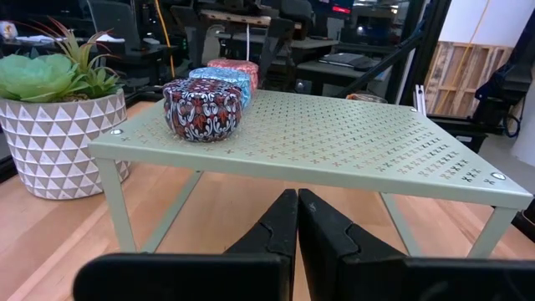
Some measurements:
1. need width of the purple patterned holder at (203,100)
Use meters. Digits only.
0.054
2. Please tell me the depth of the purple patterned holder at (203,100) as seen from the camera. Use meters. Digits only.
0.183
